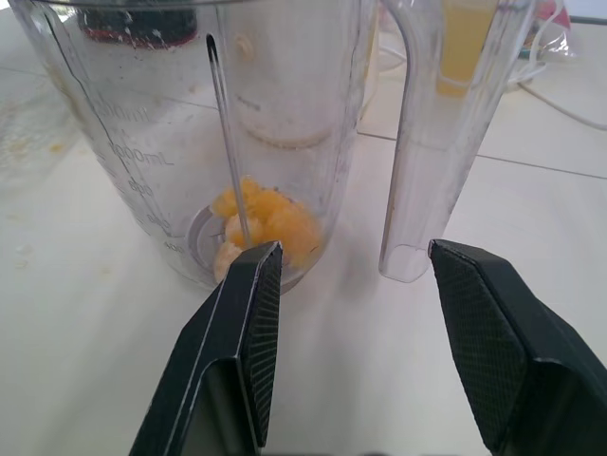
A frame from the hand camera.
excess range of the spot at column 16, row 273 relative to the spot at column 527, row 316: 16.0 centimetres.
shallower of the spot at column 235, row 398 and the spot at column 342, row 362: The spot at column 235, row 398.
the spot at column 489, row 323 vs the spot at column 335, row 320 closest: The spot at column 489, row 323.
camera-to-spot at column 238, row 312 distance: 6.7 centimetres.
